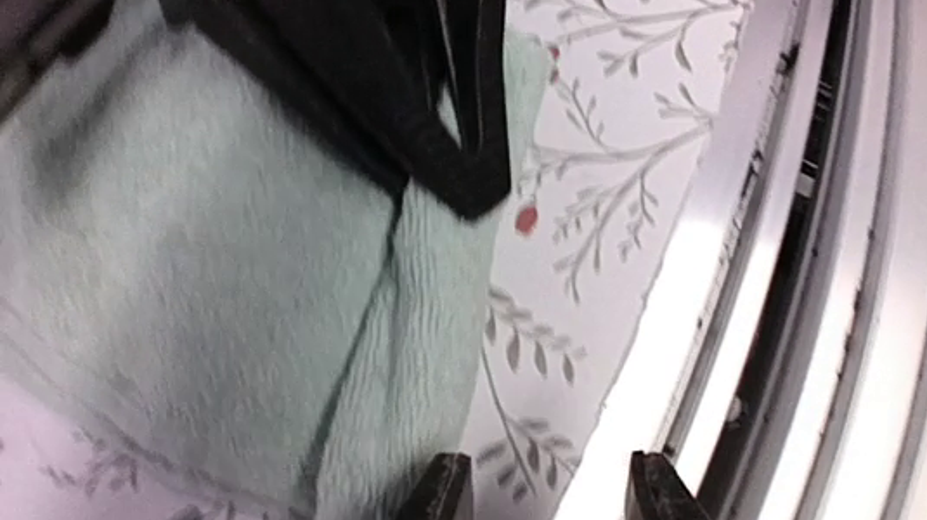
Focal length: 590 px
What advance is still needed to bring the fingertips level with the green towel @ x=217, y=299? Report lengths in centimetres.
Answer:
3.6 centimetres
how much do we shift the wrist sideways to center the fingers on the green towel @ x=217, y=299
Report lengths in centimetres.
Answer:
left 7.9 centimetres
